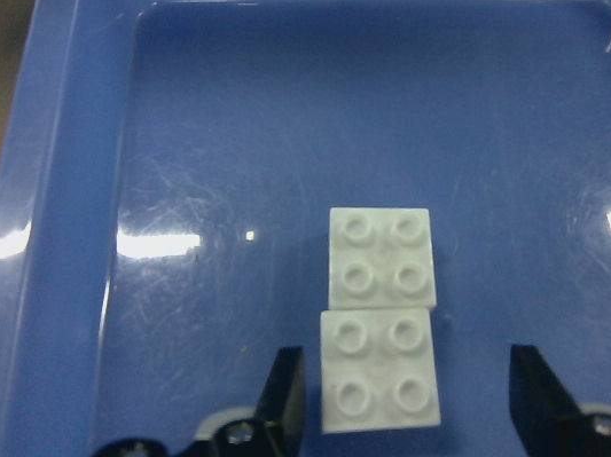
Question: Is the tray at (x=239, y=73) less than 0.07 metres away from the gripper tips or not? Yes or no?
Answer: No.

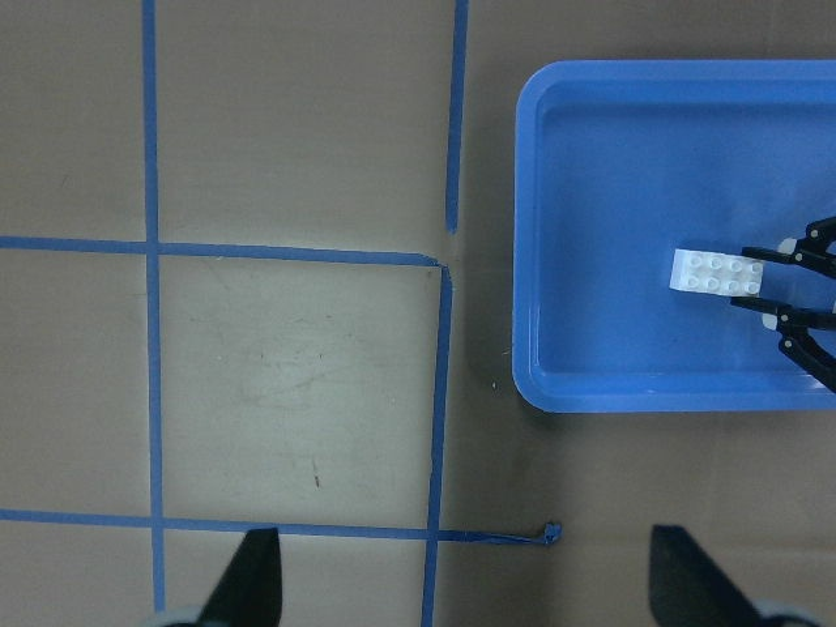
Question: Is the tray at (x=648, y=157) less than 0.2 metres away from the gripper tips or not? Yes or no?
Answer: No.

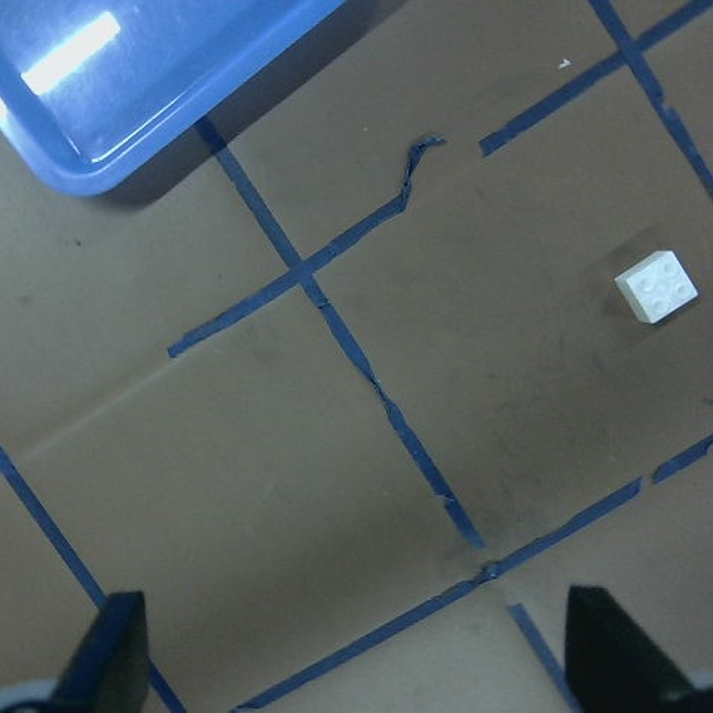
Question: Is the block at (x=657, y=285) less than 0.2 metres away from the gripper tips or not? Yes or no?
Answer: No.

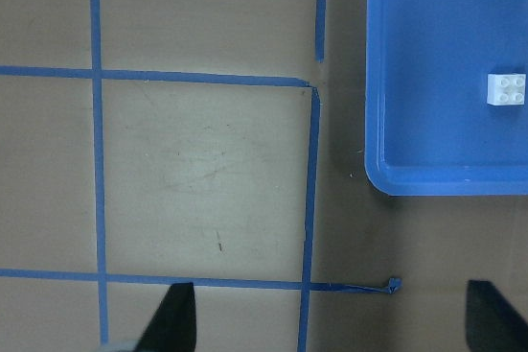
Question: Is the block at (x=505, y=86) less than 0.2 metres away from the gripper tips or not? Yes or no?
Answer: No.

